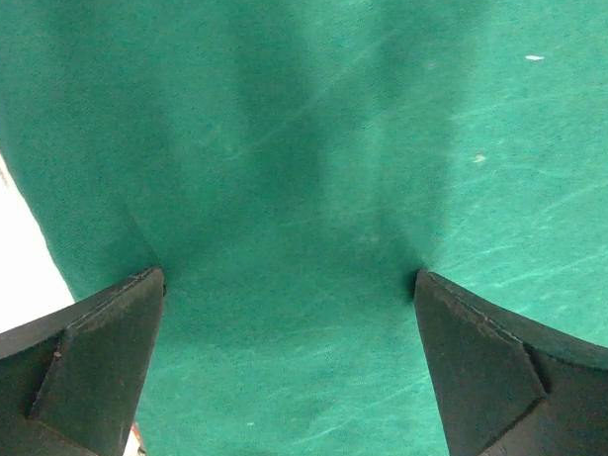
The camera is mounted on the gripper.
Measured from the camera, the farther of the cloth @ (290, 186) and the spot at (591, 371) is the cloth @ (290, 186).
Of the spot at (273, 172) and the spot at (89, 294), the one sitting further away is the spot at (89, 294).
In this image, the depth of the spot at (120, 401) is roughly 0.11 m.
